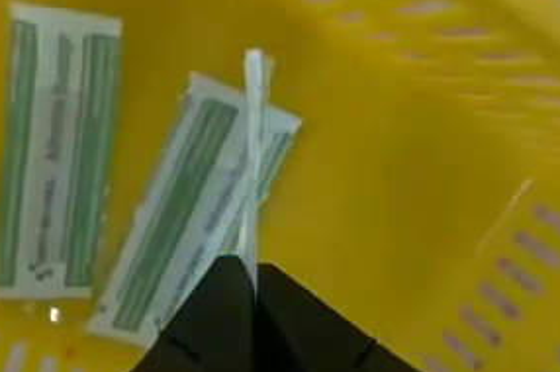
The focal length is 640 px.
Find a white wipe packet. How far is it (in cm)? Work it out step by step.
Pixel: (67, 42)
Edges: (45, 298), (67, 11)
Size in pixels = sqrt((67 - 45)^2 + (298 - 11)^2) = 288 px
True size: about 5.8 cm
Depth = focal length * true size / size in pixels = 640 * 5.8 / 288 = 12.9 cm
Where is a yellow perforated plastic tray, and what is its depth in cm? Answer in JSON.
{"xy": [533, 218], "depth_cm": 13.7}
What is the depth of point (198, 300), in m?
0.088
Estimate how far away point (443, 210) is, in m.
0.141
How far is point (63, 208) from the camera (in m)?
0.127
